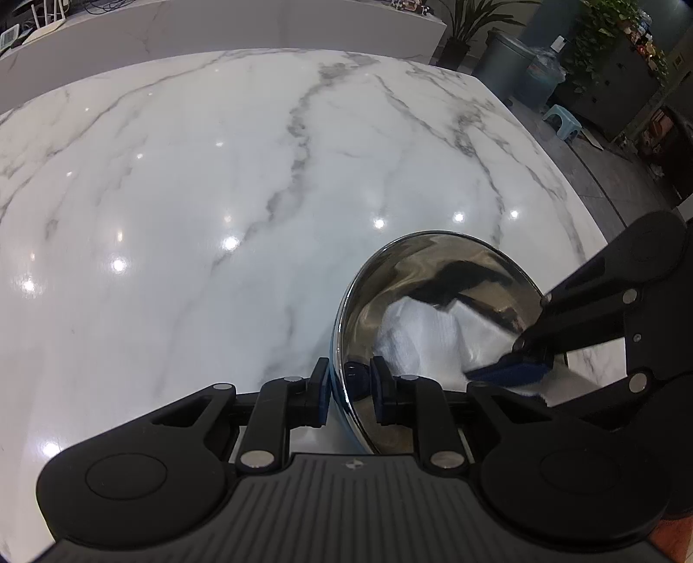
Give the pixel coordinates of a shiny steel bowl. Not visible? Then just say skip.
(433, 269)
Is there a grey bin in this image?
Yes
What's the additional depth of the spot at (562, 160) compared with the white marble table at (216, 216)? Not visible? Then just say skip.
128 cm more distance.
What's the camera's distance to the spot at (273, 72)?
It's roughly 33 cm from the lens.
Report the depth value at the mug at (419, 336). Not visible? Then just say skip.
skip
